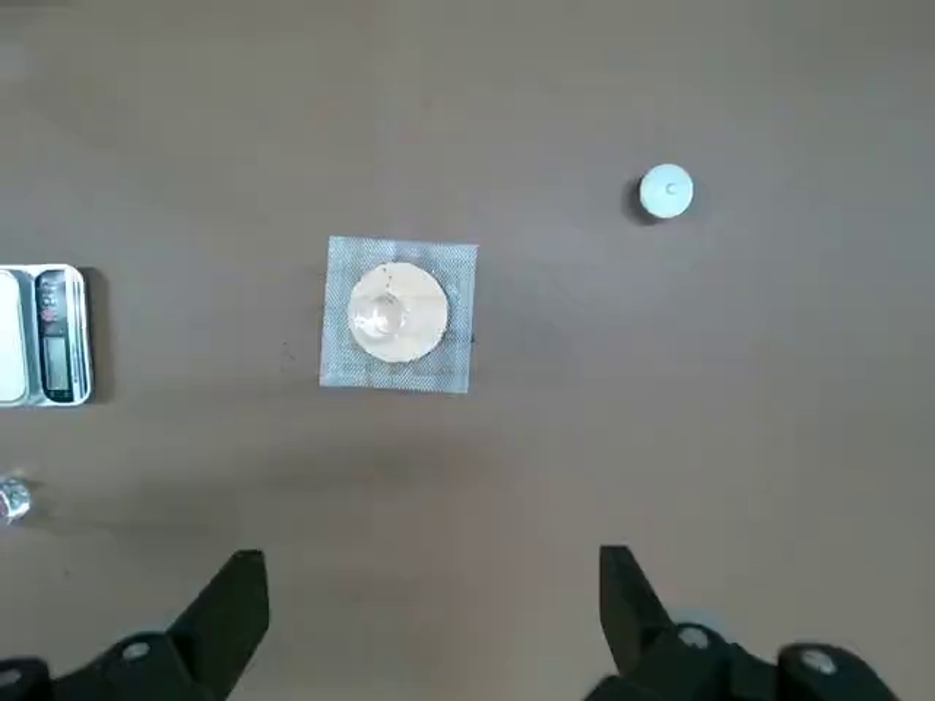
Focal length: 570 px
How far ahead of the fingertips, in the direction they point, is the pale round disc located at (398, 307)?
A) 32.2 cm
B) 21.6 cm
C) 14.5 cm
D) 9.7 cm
A
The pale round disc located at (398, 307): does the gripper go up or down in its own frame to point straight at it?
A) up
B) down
A
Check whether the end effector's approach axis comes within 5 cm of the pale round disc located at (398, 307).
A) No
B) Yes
A
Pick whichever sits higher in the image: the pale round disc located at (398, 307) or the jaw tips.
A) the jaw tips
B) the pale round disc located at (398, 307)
B
